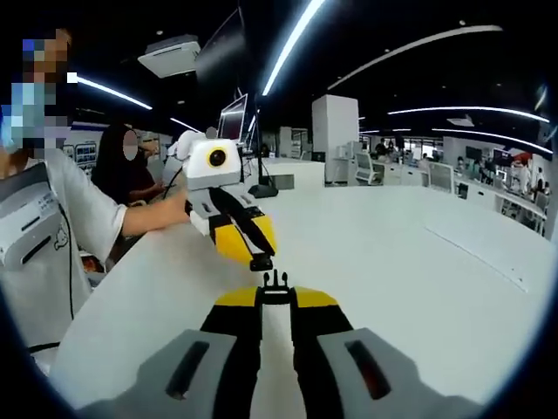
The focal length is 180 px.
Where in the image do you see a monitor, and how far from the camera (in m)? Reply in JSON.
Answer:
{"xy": [231, 117], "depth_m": 0.873}

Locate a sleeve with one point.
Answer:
(98,209)

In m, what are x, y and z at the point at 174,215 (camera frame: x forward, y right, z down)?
(0.324, -0.203, 0.011)

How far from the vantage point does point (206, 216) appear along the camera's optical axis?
0.647ft

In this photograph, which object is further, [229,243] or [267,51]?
[267,51]

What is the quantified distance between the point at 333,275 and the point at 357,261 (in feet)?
0.173

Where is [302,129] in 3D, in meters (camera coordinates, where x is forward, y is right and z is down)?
(5.451, 0.792, -2.545)

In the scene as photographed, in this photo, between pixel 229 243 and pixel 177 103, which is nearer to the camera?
pixel 229 243

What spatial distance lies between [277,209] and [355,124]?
5131 millimetres

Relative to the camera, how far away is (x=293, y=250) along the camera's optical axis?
27.5 cm

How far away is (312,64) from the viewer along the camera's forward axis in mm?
2859

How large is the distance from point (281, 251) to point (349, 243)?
116mm

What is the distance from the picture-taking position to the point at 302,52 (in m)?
2.462

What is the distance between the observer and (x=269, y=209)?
46.3cm

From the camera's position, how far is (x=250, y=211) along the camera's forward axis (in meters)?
0.221

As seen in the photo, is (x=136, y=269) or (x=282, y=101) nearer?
(x=136, y=269)

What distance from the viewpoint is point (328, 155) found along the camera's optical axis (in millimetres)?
4621

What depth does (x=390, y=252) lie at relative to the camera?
0.831 ft

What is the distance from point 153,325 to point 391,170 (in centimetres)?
316.6
